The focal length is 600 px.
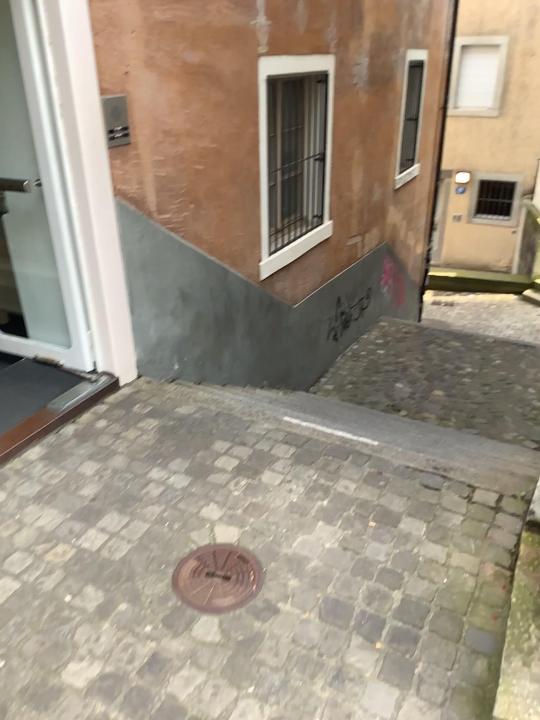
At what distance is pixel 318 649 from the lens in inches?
68.5

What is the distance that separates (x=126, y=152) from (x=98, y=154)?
242mm

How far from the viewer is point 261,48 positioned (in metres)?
3.94

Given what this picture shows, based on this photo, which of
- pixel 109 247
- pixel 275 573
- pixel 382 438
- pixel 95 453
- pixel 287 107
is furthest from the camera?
pixel 287 107

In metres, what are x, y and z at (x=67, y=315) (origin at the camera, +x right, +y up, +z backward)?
(-1.03, 0.19, -3.06)

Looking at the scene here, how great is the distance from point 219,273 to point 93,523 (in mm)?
2170

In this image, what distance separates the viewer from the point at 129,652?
5.67 ft

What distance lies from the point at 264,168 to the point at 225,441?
2.35 m

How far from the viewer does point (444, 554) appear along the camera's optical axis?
6.93ft

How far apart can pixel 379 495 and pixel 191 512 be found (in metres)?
0.76

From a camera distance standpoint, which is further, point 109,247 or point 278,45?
point 278,45

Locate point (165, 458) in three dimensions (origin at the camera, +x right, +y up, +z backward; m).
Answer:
(-0.46, -0.47, -2.64)

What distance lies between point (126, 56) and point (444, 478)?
2429 millimetres

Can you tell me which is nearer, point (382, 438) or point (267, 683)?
point (267, 683)

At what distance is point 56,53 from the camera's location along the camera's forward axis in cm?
252

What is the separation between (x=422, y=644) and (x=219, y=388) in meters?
2.01

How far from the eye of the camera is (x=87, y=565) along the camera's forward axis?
204 cm

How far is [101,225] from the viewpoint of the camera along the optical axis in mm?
2867

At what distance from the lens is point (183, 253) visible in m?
3.58

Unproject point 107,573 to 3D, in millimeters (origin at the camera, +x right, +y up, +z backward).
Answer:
(-545, -746, -2008)

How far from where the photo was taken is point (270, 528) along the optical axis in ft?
7.29

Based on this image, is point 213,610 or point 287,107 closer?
point 213,610

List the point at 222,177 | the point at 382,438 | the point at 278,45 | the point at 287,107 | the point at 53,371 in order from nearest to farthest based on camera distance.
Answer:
1. the point at 53,371
2. the point at 382,438
3. the point at 222,177
4. the point at 278,45
5. the point at 287,107
